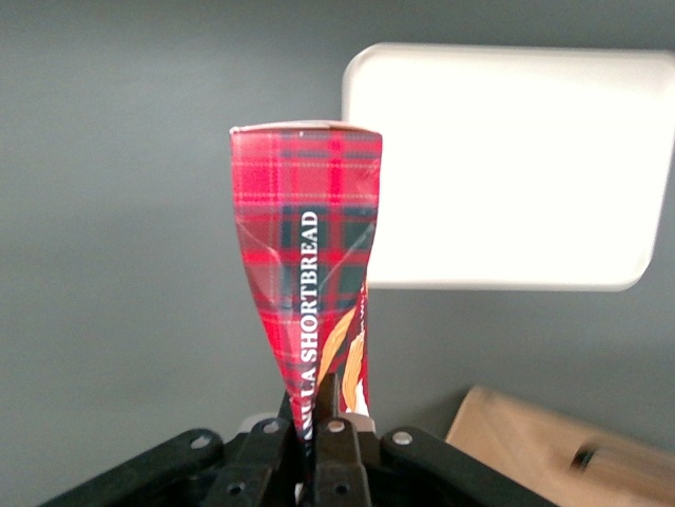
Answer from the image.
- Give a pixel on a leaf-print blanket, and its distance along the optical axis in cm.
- I can't see the leaf-print blanket here.
- Where in the image do you see a cream tray, and how far from the camera (in cm)?
- 506,164, 47.1 cm
- From this vantage point, how far off is the surface at 403,138 (cm)?
- 46.1 cm
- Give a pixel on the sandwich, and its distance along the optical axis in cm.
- This photo doesn't show any sandwich.
- Find a slim dark-red tartan carton. Give the pixel, then the depth in cm.
- 306,264, 11.4 cm
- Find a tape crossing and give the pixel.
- I can't find the tape crossing in this picture.
